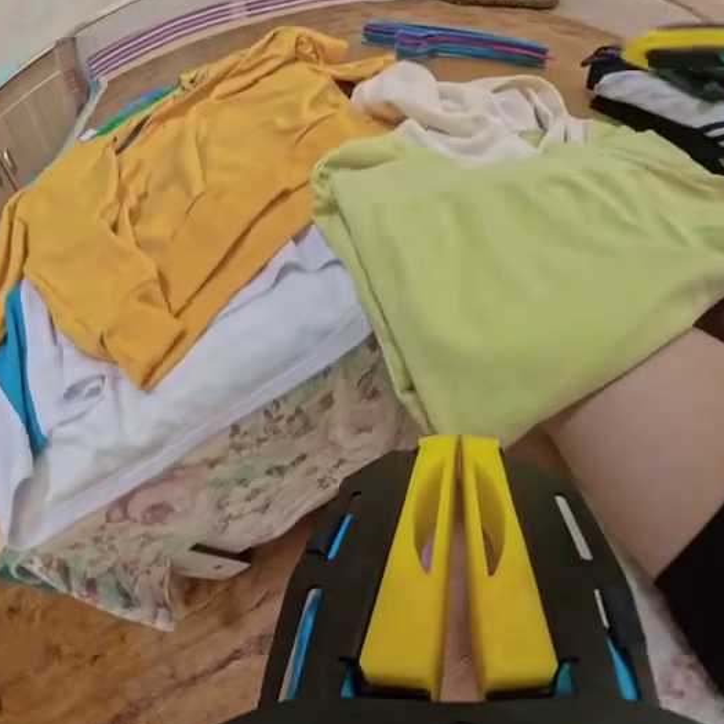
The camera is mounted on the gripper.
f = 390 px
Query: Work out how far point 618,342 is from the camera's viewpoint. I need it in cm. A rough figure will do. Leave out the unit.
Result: 22
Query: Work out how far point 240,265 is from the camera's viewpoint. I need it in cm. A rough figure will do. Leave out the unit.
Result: 34
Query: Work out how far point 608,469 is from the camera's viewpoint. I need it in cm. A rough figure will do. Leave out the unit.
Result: 22
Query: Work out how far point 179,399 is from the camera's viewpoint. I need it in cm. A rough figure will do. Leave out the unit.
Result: 29
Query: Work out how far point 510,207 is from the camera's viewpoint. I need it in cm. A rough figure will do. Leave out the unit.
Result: 30
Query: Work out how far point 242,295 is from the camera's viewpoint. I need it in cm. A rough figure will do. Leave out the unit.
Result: 33
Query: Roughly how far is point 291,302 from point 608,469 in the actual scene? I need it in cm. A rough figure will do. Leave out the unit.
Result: 27
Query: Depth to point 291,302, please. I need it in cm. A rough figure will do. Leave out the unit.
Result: 31
